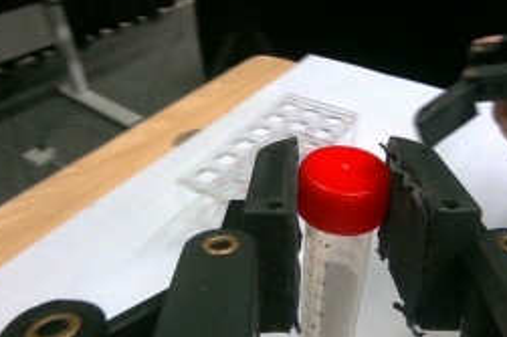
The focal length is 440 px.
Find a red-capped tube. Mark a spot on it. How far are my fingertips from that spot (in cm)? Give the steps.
Where the fingertips would meet: at (338, 191), depth ≈ 11.4 cm
Red-capped tube: at (340, 222), depth ≈ 9.0 cm
Forward = object depth − fingertip depth = 9.0 − 11.4 = -2.4 cm
Right of the fingertips ≈ -0.2 cm
Down from the fingertips ≈ 0.5 cm
Straight-line distance = √(forward² + right² + down²) = √((-2.4)² + (-0.2)² + 0.5²) = 2.5 cm
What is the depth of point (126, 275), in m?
0.348
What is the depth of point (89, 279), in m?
0.344
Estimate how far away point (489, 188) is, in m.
0.430
